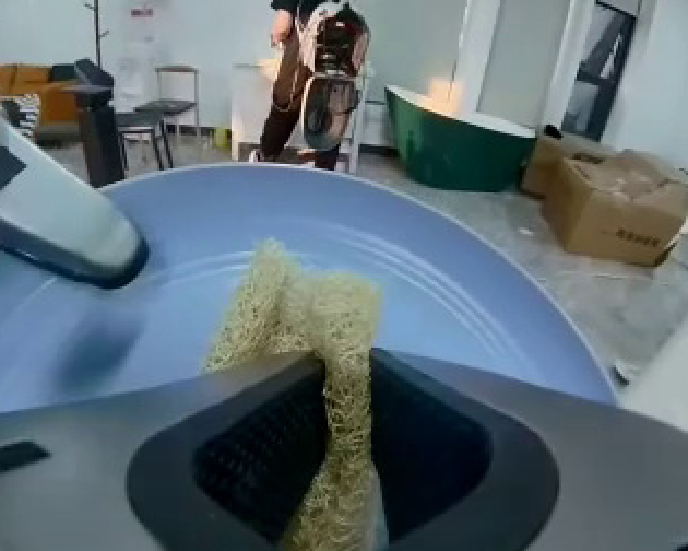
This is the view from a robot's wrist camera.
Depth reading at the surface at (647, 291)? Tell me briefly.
It's about 1.59 m away.

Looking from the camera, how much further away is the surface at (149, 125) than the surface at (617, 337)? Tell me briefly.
Roughly 0.33 m.

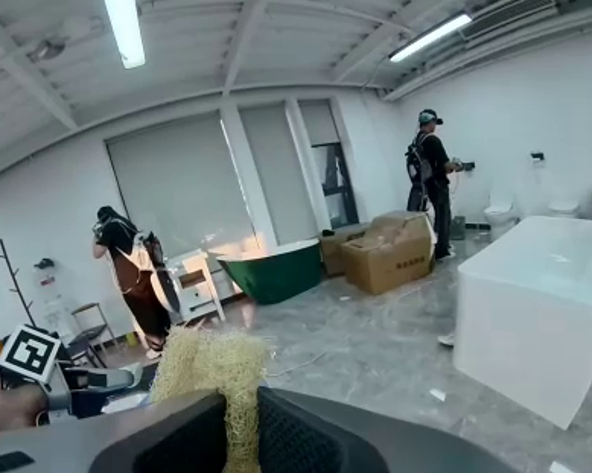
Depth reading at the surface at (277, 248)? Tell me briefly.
It's about 2.91 m away.

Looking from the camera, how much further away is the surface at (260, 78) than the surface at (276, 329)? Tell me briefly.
Roughly 0.90 m.

